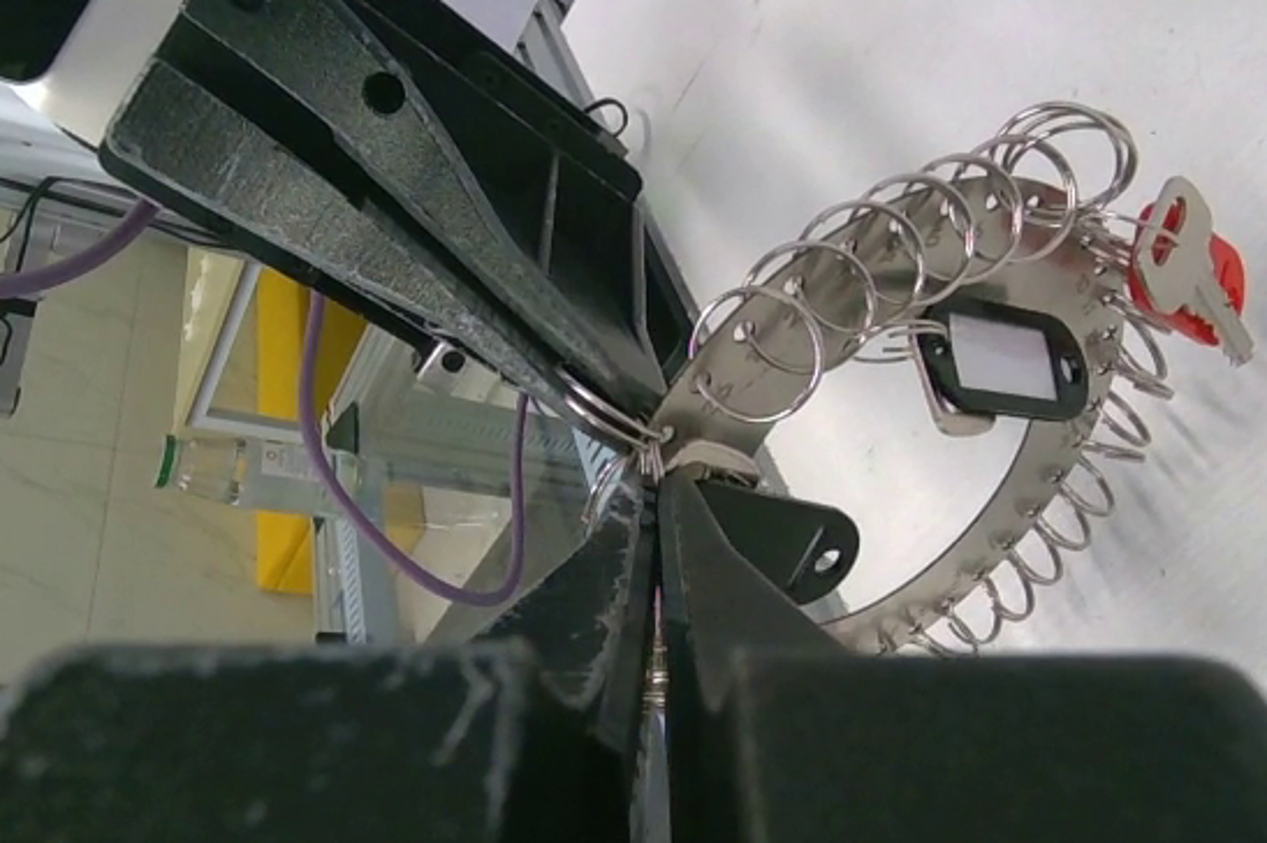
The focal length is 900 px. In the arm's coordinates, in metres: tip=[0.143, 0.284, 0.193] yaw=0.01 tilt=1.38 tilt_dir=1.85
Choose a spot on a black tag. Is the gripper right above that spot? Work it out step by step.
Black tag: pixel (1006, 362)
Where the gripper would land: (1180, 583)
Error right in the picture: about 0.025 m, ignoring height (the point only appears left of the landing spot because of the viewpoint)
Error up in the picture: about 0.030 m
Picture right, in the arm's axes = (cos(yaw), sin(yaw)) = (cos(0.01), sin(0.01)) = (1.000, 0.010)
Picture up, in the arm's axes = (-sin(yaw), cos(yaw)) = (-0.010, 1.000)
Move = error right * picture right + error up * picture up = 0.025 * (1.000, 0.010) + 0.030 * (-0.010, 1.000) = (0.025, 0.030) m
New position = tip + move = (0.143, 0.284) + (0.025, 0.030) = (0.168, 0.314) m
Distance to move = sqrt(0.025^2 + 0.030^2) = 0.039 m
Lined up (within 0.02 m)? 0.039 >= 0.02, so no
